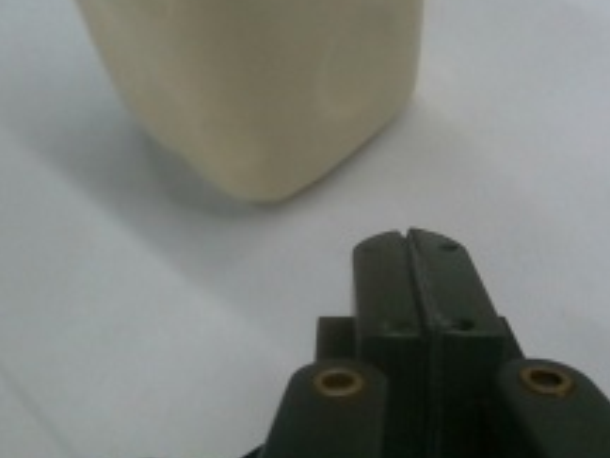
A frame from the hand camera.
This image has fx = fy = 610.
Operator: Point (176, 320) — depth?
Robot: Roughly 172 millimetres
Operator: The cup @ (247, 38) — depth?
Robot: Roughly 136 millimetres
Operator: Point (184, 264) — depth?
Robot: Roughly 183 millimetres
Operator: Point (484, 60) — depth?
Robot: Roughly 221 millimetres
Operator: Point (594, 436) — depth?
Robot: Roughly 60 millimetres
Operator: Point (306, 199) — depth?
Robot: Roughly 192 millimetres
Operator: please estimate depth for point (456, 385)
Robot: Roughly 78 millimetres
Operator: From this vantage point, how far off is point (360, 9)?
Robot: Roughly 150 millimetres
